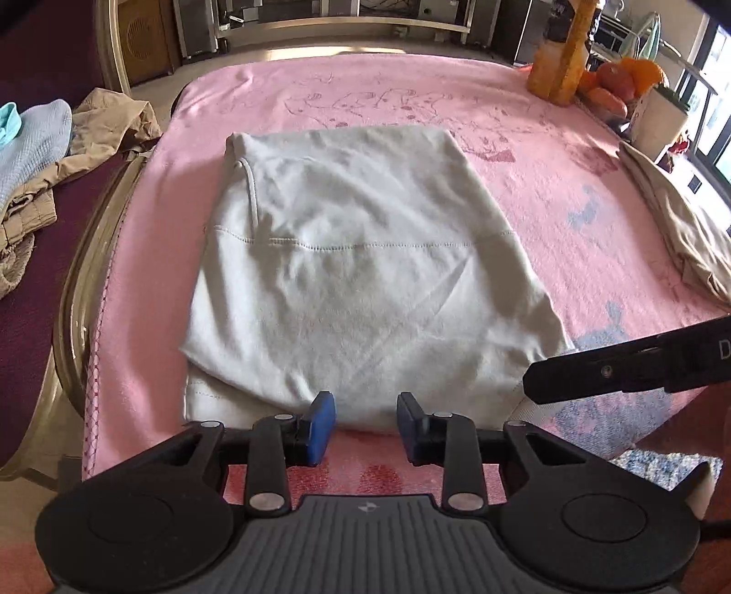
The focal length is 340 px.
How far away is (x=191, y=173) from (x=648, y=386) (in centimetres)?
37.7

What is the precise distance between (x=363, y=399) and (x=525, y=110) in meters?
0.476

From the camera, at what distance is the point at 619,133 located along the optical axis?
0.409 metres

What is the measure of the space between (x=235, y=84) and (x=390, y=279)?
427 mm

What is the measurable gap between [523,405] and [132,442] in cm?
21.7

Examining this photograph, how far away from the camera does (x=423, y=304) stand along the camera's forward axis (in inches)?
7.58

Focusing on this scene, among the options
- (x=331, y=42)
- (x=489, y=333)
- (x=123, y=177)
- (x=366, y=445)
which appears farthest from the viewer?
(x=331, y=42)

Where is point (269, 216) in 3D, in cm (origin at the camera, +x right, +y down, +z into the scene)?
(-6.5, -6.9, 20.7)

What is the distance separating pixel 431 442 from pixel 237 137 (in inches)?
11.23

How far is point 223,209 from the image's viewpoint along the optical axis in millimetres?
202

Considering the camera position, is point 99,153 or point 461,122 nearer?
point 99,153

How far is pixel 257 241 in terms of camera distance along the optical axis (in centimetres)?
19.9

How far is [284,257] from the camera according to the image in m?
0.195

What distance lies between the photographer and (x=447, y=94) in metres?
0.382

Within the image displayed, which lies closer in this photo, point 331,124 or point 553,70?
point 331,124

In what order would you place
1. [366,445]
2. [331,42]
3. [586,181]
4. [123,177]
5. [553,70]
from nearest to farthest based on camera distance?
[366,445]
[123,177]
[586,181]
[553,70]
[331,42]

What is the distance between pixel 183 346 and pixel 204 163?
0.686 feet

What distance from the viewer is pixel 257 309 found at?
7.20 inches

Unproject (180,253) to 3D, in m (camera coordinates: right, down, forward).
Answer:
(-0.137, -0.050, 0.217)

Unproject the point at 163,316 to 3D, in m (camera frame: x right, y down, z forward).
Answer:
(-0.132, -0.003, 0.190)

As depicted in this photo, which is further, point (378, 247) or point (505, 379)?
point (378, 247)

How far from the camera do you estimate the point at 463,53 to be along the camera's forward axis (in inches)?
65.88

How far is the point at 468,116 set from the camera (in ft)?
1.146
